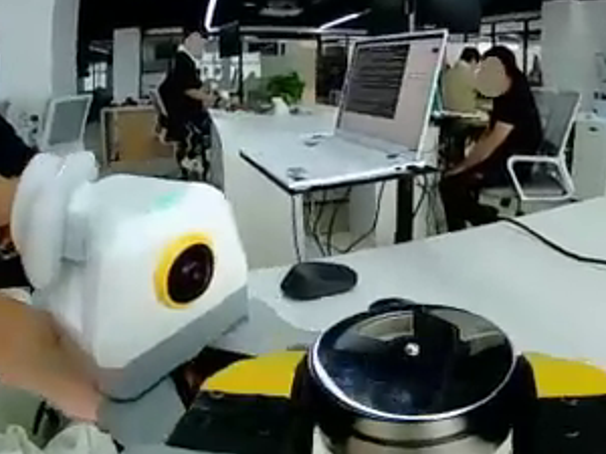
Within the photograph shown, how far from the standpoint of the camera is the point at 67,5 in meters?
4.326

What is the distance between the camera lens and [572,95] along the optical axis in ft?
5.982

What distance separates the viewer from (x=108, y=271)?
0.117m

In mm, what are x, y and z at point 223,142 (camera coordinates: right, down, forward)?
(-394, -393, 2007)

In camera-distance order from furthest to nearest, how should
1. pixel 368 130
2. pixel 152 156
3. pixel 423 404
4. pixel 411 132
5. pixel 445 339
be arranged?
pixel 152 156 → pixel 368 130 → pixel 411 132 → pixel 445 339 → pixel 423 404

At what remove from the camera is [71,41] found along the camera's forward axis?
15.351 feet

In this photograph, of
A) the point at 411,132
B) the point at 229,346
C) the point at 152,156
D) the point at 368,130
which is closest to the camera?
the point at 229,346

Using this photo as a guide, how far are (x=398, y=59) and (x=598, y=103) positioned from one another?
4.923 metres

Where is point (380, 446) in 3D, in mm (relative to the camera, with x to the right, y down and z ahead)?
(15, 52, 89)

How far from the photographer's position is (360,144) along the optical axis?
2.908 feet

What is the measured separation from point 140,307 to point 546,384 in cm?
11.4

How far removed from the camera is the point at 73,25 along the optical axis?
4710mm

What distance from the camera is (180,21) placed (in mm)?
5938

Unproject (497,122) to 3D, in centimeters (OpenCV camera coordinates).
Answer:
(99.1, -53.4, 197.1)

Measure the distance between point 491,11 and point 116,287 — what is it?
6.062 metres

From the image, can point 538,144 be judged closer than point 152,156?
Yes

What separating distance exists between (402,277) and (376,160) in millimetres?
255

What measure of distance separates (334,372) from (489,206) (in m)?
2.249

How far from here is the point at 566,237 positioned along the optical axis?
650mm

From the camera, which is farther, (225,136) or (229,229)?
(225,136)

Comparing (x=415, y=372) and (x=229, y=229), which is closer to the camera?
(x=415, y=372)

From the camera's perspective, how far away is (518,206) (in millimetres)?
2013

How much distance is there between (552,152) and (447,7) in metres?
0.915
